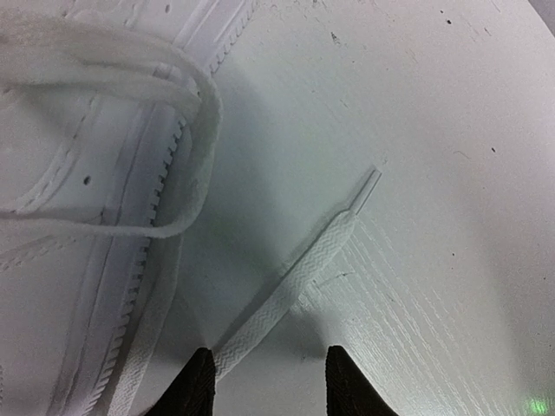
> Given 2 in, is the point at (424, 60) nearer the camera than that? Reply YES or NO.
NO
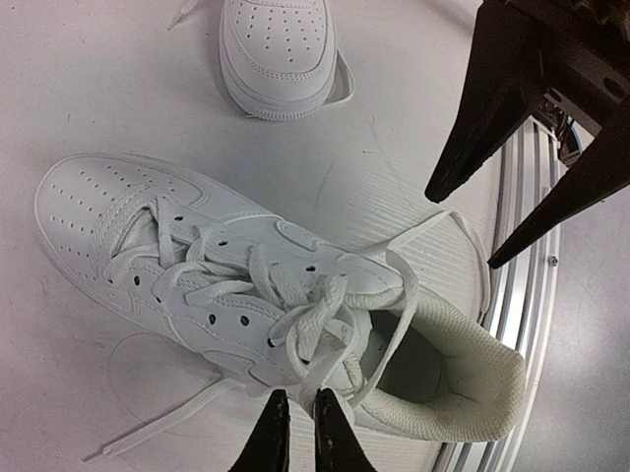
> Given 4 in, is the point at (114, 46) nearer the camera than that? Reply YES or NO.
NO
